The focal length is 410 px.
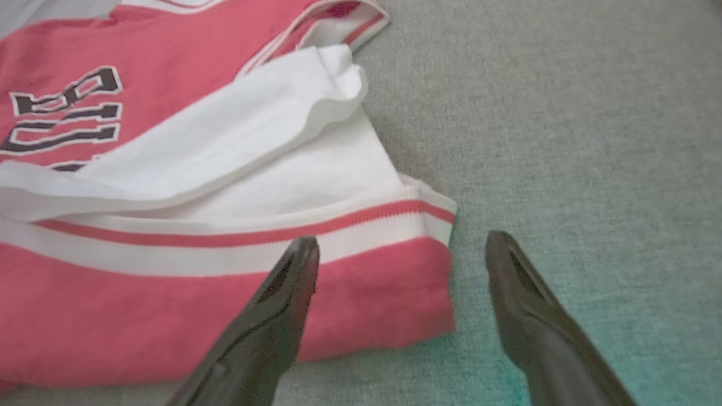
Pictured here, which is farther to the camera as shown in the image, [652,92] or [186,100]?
[186,100]

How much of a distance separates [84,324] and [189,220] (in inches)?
1.69

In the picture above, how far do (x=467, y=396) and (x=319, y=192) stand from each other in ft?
0.237

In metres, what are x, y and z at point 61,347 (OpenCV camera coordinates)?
(-0.088, 0.042, 0.124)

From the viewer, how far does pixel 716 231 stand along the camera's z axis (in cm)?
11.2

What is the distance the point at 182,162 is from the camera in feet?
0.490

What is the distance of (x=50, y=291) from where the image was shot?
0.137m

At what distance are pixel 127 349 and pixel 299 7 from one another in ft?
0.603

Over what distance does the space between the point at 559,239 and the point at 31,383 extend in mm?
165

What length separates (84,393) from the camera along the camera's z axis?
0.130 metres

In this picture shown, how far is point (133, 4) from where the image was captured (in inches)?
10.61

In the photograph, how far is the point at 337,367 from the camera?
0.379ft

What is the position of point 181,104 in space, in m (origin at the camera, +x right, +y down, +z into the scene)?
(-0.079, -0.044, 0.191)

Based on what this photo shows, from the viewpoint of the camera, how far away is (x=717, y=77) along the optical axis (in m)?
0.145

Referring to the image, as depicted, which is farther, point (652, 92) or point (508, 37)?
point (508, 37)

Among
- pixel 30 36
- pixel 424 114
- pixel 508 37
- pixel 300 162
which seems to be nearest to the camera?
pixel 300 162

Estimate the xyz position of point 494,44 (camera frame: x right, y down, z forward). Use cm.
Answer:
(6.1, -7.2, 18.4)

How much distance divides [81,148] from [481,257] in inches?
6.87

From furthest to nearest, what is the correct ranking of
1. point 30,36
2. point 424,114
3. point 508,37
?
point 30,36, point 508,37, point 424,114

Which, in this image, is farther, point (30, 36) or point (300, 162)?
point (30, 36)

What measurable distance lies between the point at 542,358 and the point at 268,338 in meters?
0.050

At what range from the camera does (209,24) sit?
0.780ft

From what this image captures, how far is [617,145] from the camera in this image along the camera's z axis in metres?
0.136
